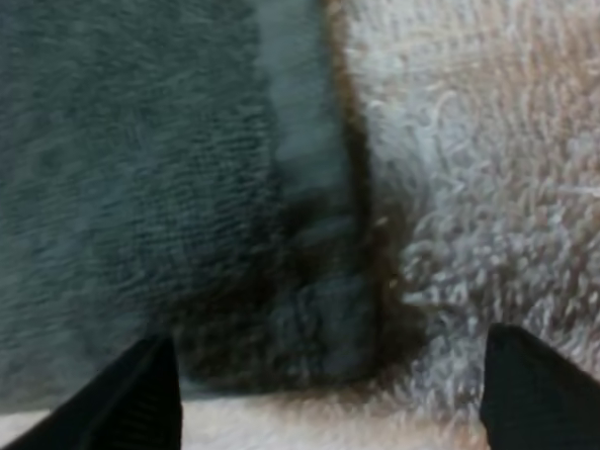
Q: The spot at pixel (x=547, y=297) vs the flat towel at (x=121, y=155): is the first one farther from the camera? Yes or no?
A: no
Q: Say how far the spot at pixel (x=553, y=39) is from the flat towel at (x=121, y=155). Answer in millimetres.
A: 87 mm
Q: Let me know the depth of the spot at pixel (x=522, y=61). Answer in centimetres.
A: 10.4 cm
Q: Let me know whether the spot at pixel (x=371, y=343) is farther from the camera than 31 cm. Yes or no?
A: no
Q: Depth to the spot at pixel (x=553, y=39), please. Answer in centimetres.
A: 10.1 cm
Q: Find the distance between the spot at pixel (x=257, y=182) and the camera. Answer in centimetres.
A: 12.3 cm
